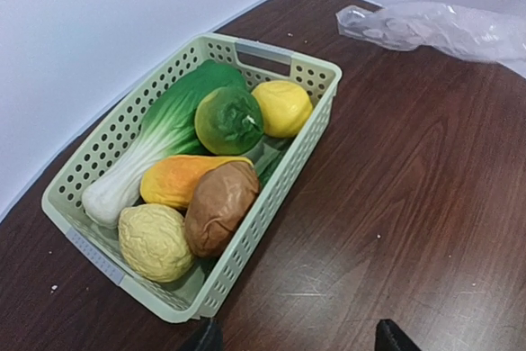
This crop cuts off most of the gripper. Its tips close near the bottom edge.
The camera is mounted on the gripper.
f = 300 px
<question>Need the vertical delta between the gripper's pointing axis and the basket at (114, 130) in tool coordinates.</question>
<answer>0.5 inches up in the wrist view.</answer>
<question>distance from camera to the basket?</question>
<answer>11.8 inches.</answer>
<question>Which side would I find the basket on relative to my fingers, left or right?</question>
<answer>Left!</answer>
